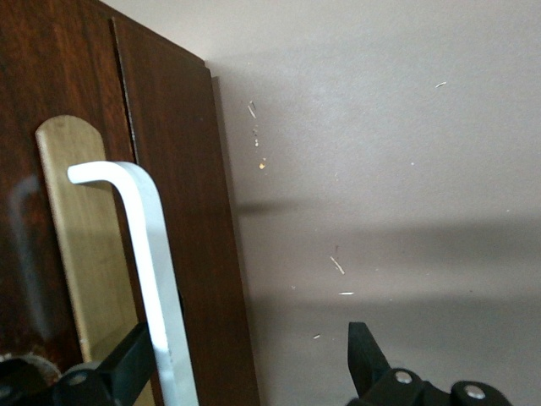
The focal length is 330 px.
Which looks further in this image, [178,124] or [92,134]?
[178,124]

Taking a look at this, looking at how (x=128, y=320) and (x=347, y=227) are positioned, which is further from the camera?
(x=347, y=227)

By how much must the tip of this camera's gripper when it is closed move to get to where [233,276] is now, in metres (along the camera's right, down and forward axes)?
(-0.021, -0.006, 0.100)

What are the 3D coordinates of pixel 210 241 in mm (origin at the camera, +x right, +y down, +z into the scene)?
(-45, 25, 235)

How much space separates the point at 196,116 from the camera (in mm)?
235

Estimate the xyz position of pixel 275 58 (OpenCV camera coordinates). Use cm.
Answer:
(0.2, -11.3, 25.0)

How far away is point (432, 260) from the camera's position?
23.6cm

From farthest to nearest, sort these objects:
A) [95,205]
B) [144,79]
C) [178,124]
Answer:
[178,124] > [144,79] > [95,205]

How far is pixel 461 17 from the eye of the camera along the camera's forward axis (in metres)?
0.209

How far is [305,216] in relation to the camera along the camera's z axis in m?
0.261

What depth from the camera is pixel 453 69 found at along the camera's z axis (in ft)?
0.704

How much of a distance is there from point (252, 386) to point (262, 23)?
0.965ft

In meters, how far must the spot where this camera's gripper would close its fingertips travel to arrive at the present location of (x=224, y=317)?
0.085

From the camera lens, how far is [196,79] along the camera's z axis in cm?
24.1

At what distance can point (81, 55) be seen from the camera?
14.5cm

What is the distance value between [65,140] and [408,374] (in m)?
0.152

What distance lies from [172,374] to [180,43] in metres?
0.252

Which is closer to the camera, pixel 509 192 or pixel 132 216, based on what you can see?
pixel 132 216

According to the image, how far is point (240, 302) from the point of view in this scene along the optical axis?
271 mm

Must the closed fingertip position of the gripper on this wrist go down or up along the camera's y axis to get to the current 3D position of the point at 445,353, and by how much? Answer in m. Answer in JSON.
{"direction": "down", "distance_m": 0.047}

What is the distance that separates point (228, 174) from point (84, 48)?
0.145 meters

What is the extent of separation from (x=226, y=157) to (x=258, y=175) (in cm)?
3.2

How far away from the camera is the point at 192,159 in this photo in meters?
0.223

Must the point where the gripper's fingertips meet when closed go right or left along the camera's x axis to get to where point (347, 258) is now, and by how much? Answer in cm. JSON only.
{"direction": "right", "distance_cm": 6.9}

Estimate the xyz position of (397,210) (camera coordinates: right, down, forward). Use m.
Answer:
(0.091, 0.003, 0.239)

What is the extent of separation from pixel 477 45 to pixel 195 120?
193 mm

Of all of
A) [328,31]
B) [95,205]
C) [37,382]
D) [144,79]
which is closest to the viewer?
[37,382]
